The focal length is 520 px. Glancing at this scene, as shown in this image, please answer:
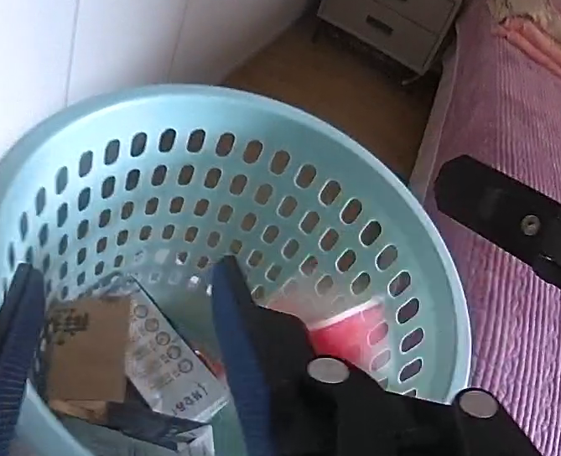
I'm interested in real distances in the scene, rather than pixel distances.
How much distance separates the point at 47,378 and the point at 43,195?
0.128 meters

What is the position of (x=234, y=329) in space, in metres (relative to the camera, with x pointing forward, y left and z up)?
(0.104, 0.009, -0.021)

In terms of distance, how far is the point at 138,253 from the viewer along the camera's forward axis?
39.4 centimetres

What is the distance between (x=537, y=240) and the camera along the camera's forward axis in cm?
12.3

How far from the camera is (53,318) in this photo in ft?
1.059

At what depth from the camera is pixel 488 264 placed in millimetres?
618

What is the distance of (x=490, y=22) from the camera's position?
133.1cm

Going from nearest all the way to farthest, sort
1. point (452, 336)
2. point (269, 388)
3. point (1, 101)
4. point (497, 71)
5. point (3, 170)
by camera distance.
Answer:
point (269, 388)
point (3, 170)
point (452, 336)
point (1, 101)
point (497, 71)

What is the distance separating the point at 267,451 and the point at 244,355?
0.023 m

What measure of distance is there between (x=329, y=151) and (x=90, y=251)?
0.183 metres

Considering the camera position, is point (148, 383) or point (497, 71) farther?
point (497, 71)

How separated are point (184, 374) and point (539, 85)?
1124 mm

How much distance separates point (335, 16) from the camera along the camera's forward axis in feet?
6.159

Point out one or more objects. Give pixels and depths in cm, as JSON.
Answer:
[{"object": "light teal perforated basket", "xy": [416, 240], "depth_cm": 32.1}, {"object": "brown paper packet", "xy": [90, 344], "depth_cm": 32.3}]

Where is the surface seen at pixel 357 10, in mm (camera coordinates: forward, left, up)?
(1831, -328, 797)

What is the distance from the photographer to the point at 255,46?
64.14 inches

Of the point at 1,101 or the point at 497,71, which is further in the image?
the point at 497,71

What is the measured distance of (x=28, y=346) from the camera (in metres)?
0.096
